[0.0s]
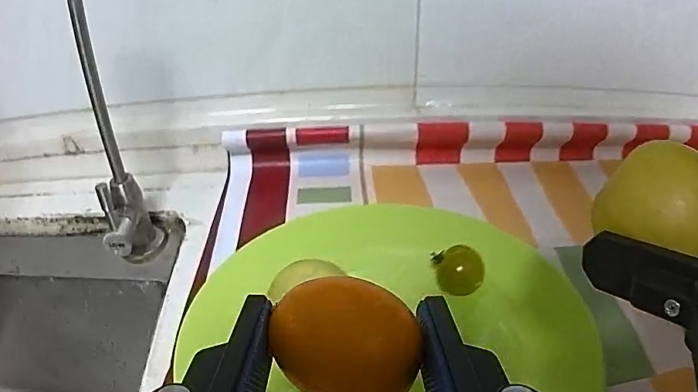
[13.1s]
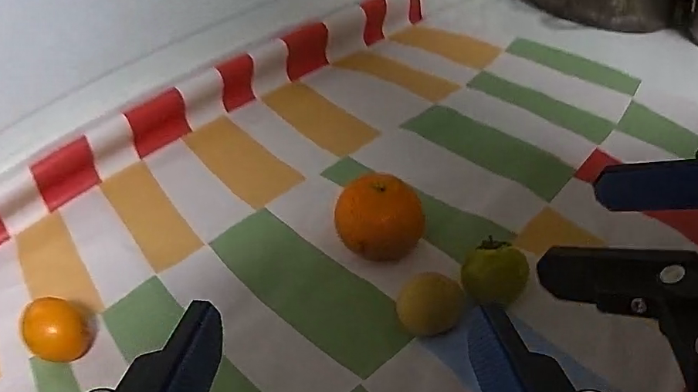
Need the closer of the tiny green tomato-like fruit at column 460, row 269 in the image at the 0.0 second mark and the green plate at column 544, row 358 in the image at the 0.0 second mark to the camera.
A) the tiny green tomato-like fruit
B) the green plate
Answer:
B
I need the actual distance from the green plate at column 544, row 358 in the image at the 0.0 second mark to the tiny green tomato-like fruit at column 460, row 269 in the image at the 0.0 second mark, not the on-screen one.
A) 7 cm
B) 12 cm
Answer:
A
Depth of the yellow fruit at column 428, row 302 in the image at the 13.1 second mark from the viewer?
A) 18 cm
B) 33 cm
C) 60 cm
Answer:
A
